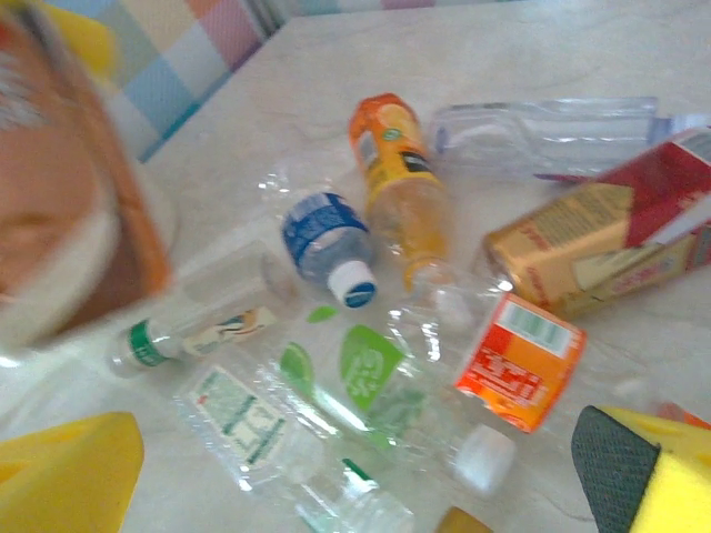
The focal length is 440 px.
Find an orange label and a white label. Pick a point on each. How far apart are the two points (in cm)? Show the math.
Orange label: at (524, 360), depth ~ 19.9 cm
White label: at (250, 424), depth ~ 25.1 cm
Gap in the image plane ~ 14.6 cm
Depth gap = 25.1 - 19.9 = 5.2 cm
Straight-line distance = sqrt(gap in the image plane**2 + depth gap**2) = sqrt(14.6**2 + 5.2**2) = 15.5 cm
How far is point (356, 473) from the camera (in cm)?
24.1
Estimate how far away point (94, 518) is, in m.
0.078
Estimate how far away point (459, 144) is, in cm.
34.4
